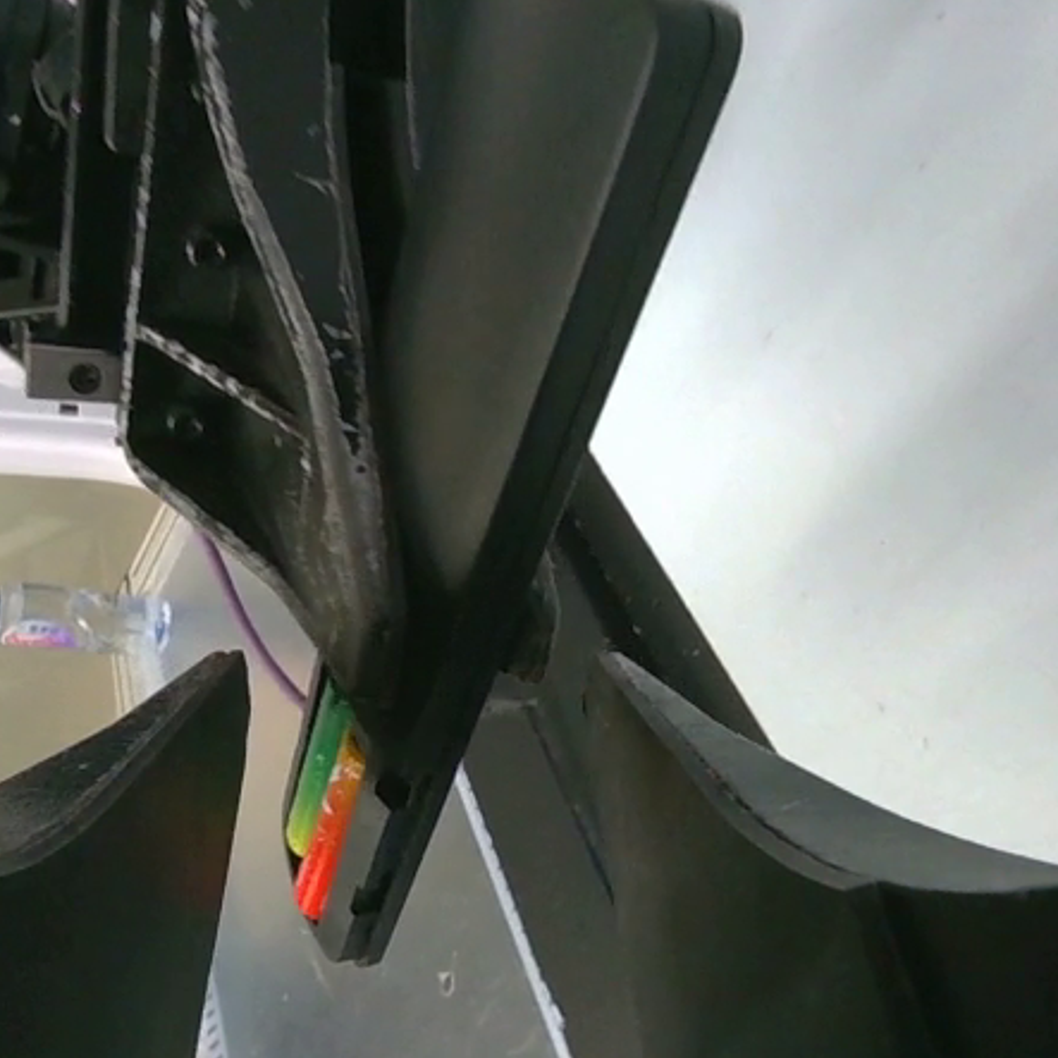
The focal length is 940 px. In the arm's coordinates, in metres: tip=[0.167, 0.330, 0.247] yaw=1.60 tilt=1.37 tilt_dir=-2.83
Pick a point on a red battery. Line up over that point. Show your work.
Red battery: pixel (328, 846)
Where the gripper would land: (1047, 756)
Offset right in the picture ≈ -0.021 m
Offset up in the picture ≈ -0.027 m
Picture right, in the arm's axes = (cos(yaw), sin(yaw)) = (cos(1.60), sin(1.60)) = (-0.029, 1.000)
Picture up, in the arm's axes = (-sin(yaw), cos(yaw)) = (-1.000, -0.029)
Move = offset right · picture right + offset up · picture up = -0.021 · (-0.029, 1.000) + (-0.027) · (-1.000, -0.029) = (0.028, -0.020) m
Goal = tip + move = (0.167, 0.330) + (0.028, -0.020) = (0.195, 0.310) m
Distance to move = √(0.028² + (-0.020)²) = 0.034 m
Lined up already (within 0.02 m)? 0.034 ≥ 0.02, so no
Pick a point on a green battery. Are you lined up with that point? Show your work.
Green battery: pixel (333, 748)
Where the gripper would land: (1047, 756)
Offset right in the picture ≈ -0.012 m
Offset up in the picture ≈ -0.013 m
Picture right, in the arm's axes = (cos(yaw), sin(yaw)) = (cos(1.60), sin(1.60)) = (-0.029, 1.000)
Picture up, in the arm's axes = (-sin(yaw), cos(yaw)) = (-1.000, -0.029)
Move = offset right · picture right + offset up · picture up = -0.012 · (-0.029, 1.000) + (-0.013) · (-1.000, -0.029) = (0.013, -0.012) m
Goal = tip + move = (0.167, 0.330) + (0.013, -0.012) = (0.180, 0.318) m
Distance to move = √(0.013² + (-0.012)²) = 0.018 m
Lined up (within 0.02 m)? 0.018 < 0.02, so yes
